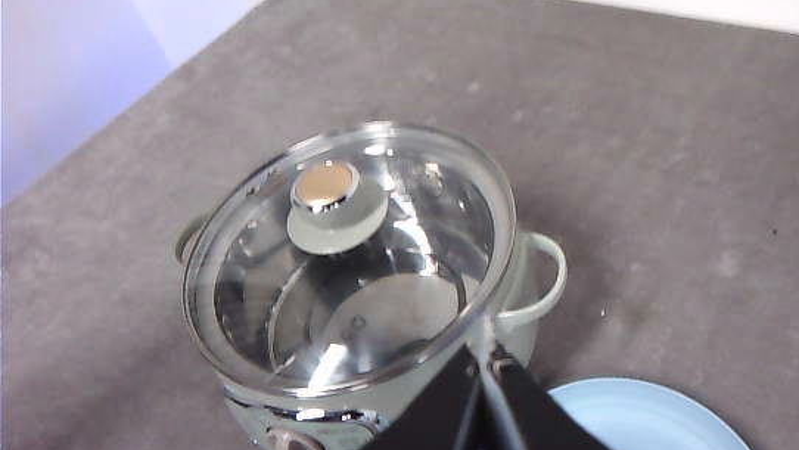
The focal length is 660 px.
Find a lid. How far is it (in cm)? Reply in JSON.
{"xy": [326, 272], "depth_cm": 57.5}
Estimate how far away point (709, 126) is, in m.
0.674
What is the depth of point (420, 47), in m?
0.862
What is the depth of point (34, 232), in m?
0.751
